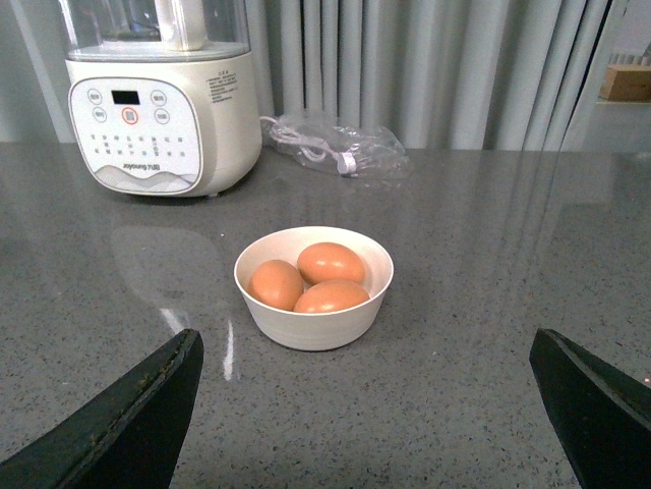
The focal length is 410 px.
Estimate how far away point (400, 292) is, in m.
0.350
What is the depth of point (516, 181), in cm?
58.8
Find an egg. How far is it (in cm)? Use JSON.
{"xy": [331, 295], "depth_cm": 27.6}
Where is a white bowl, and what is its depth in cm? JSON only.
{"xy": [295, 330], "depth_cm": 27.1}
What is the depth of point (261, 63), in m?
0.649
